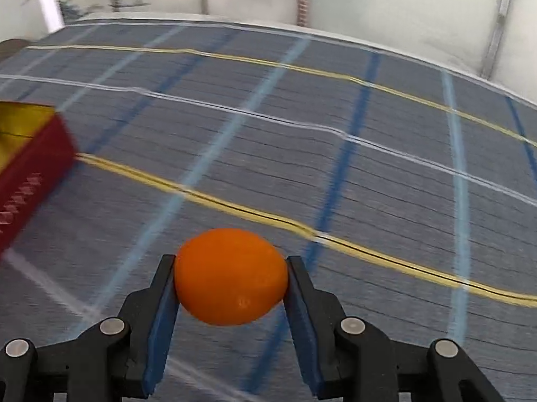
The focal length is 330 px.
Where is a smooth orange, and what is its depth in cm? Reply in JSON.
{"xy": [231, 274], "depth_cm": 9.8}
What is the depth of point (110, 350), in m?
0.067
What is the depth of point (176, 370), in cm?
14.5
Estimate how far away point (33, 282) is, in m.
0.183
